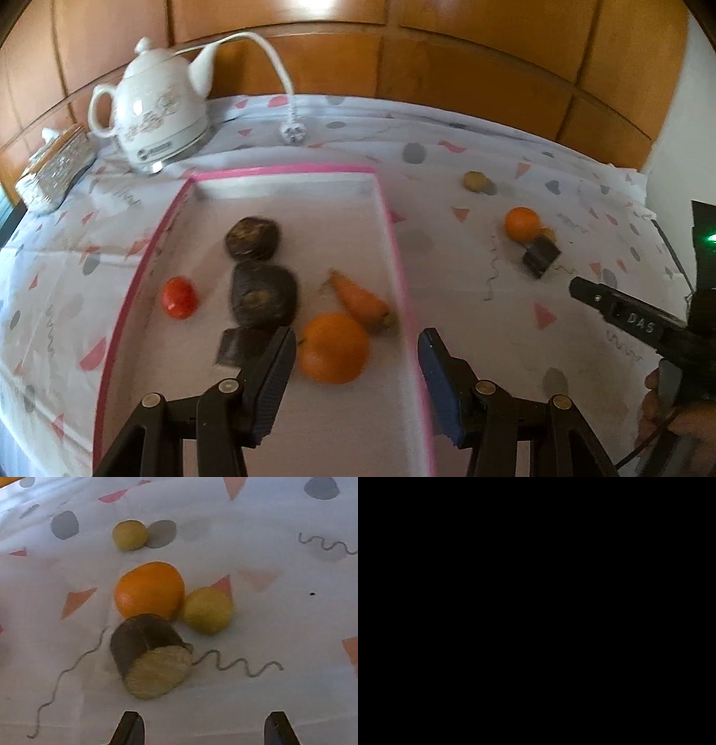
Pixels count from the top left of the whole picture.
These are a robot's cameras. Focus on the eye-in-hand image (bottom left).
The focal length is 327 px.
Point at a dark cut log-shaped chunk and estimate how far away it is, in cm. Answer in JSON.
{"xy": [151, 661], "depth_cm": 14.5}
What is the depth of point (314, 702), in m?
0.14
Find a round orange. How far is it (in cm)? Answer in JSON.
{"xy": [150, 589], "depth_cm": 17.3}
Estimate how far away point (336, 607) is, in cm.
17.2
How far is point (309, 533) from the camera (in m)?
0.21
